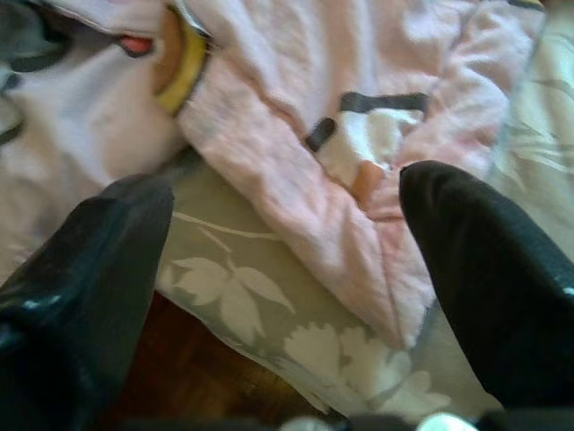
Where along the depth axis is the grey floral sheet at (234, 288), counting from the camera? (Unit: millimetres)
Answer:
215
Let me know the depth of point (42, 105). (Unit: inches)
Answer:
8.3
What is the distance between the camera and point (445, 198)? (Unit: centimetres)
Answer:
8.0
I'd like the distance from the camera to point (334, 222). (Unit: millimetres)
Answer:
169
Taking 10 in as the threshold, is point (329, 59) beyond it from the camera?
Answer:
no
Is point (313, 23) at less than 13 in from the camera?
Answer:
yes
